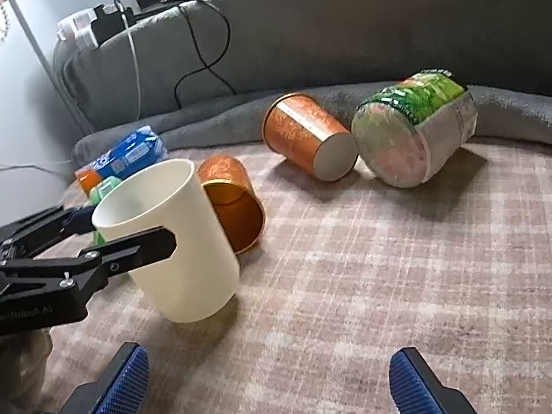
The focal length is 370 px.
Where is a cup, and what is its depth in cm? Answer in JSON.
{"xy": [181, 249], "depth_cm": 21.5}
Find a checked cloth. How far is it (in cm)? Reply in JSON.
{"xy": [473, 294], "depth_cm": 20.9}
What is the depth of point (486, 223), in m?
0.24
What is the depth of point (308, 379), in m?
0.21
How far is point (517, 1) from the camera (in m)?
0.23
